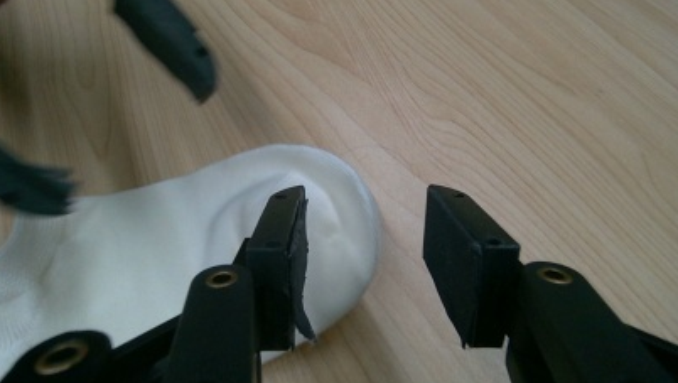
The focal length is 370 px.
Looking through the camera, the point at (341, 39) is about 21.2 centimetres away.
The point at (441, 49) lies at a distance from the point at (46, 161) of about 21.0 centimetres.
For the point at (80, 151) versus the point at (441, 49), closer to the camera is the point at (80, 151).
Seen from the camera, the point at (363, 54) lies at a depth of 20.7 centimetres.
